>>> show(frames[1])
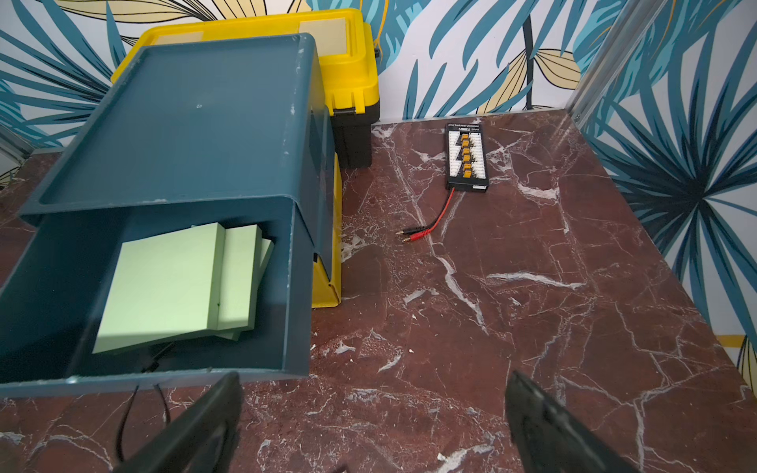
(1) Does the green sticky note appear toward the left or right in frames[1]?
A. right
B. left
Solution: B. left
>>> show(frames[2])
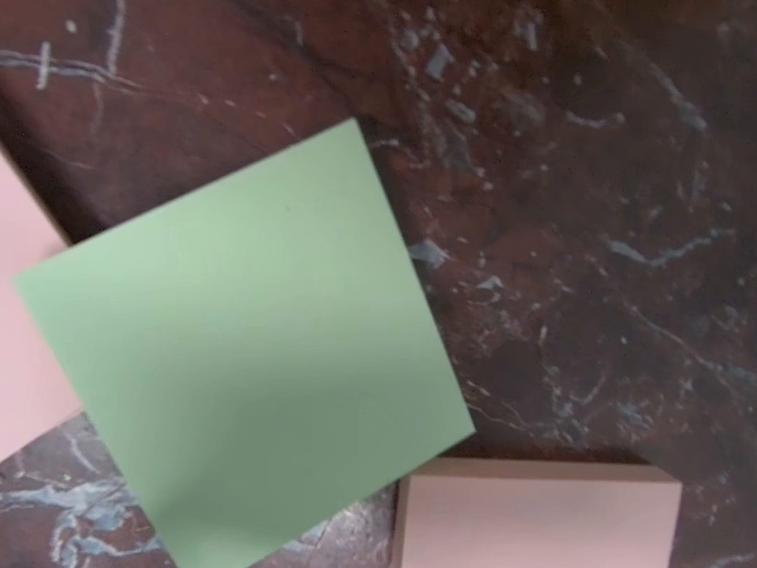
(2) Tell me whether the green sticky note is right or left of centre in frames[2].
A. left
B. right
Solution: A. left
